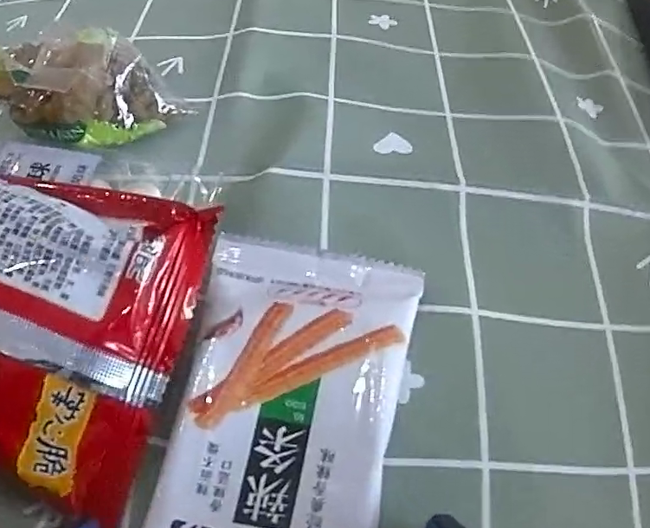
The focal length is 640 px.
Q: What's the camera depth reading for pixel [522, 74]? Round it.
A: approx. 0.28 m
Q: Give a pixel on a white snack packet, and its distance along the optical axis in metres.
A: [272, 457], 0.15 m
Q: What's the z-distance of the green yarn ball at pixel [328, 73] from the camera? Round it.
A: I don't see the green yarn ball anywhere in the frame.
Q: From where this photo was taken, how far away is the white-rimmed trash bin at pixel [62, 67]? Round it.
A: No white-rimmed trash bin in view, so I can't say.
Q: the depth at pixel [223, 221]? Round it.
A: approx. 0.21 m
